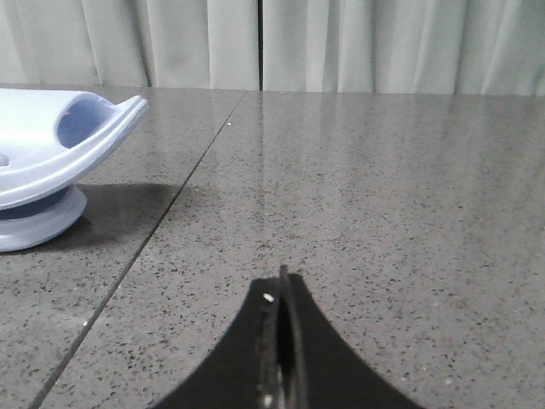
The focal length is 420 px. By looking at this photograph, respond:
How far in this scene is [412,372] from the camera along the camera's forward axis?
7.68 inches

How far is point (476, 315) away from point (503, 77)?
572mm

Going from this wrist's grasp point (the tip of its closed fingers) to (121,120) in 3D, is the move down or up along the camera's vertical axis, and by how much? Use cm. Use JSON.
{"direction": "up", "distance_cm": 8.1}

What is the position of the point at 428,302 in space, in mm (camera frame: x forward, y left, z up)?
(239, -90, -61)

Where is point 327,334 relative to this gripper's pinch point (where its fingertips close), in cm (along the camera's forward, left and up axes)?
(-3.4, -0.8, 0.5)

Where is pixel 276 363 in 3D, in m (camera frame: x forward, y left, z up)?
(0.095, -0.001, -0.038)

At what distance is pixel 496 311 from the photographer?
232 mm

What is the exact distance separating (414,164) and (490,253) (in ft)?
0.527

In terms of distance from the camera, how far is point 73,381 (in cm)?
19.1

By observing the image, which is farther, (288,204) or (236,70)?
(236,70)

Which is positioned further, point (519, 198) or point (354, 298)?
point (519, 198)

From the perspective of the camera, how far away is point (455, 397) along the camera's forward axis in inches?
7.23

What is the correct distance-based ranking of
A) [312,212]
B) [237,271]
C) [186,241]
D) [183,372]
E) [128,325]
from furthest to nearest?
1. [312,212]
2. [186,241]
3. [237,271]
4. [128,325]
5. [183,372]

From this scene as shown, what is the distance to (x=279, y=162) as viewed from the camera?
1.416ft

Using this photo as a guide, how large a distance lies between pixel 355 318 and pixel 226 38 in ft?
1.923

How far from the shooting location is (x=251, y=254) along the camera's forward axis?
0.922 ft

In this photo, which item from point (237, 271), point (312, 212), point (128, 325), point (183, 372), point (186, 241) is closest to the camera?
point (183, 372)

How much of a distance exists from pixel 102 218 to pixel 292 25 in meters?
0.477

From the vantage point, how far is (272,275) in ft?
0.852

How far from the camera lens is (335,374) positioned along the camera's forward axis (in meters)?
0.069

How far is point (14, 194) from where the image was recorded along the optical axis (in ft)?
0.847

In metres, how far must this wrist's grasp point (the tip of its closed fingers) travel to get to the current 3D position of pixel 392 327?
0.127

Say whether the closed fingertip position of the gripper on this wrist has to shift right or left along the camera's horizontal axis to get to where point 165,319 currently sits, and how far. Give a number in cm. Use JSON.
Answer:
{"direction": "left", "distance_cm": 5.9}

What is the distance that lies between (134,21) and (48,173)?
1.761ft

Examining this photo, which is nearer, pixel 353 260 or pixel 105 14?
pixel 353 260

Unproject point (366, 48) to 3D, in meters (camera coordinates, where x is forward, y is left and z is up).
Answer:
(0.667, -0.153, 0.232)
